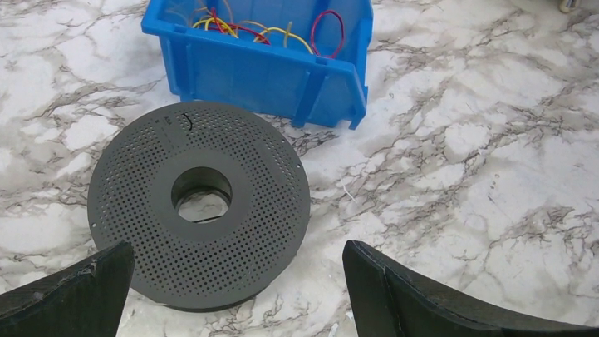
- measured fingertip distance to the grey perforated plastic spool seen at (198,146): 21 centimetres.
